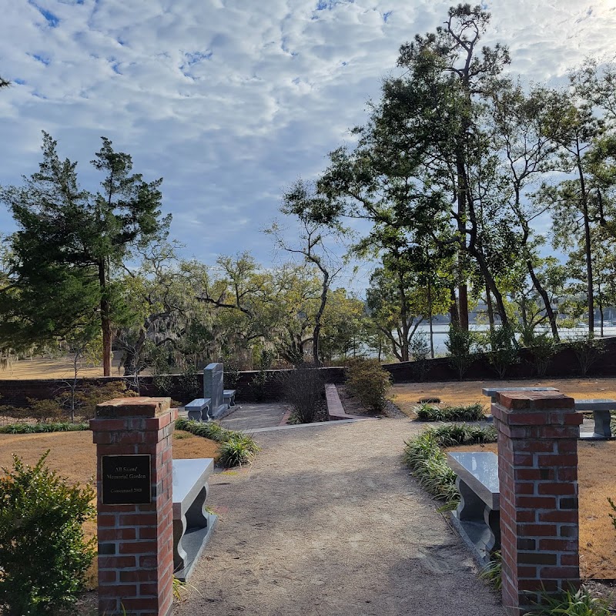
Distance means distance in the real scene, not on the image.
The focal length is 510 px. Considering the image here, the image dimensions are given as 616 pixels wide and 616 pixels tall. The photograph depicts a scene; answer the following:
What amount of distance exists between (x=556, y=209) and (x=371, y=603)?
84.3 ft

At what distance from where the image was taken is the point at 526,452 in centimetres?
268

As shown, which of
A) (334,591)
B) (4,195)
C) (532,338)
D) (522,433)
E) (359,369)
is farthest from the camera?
(4,195)

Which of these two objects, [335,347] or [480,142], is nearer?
[480,142]

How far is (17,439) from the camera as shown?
9.21 meters

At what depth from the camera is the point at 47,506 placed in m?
2.79

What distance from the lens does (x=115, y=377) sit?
1580cm

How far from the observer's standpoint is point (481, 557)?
3613mm

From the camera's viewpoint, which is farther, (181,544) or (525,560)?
(181,544)

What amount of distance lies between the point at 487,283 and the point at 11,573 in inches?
807

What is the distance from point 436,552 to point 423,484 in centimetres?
160

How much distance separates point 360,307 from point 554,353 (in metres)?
15.6

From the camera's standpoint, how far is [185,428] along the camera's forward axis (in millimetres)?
9336

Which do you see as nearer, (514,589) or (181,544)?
(514,589)

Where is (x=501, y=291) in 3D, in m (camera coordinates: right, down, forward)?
(9.67, -0.83, 25.58)

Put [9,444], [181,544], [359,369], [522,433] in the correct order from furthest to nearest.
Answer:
[359,369] > [9,444] > [181,544] > [522,433]

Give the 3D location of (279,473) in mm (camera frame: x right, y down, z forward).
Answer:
(-337, 1983, 6148)

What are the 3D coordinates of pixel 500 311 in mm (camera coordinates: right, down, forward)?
(7498, 135, 19906)

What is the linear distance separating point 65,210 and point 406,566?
63.2 feet

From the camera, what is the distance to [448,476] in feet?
17.4

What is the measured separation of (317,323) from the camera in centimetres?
2200

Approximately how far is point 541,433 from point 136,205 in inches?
829

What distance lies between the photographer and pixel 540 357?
16016 millimetres
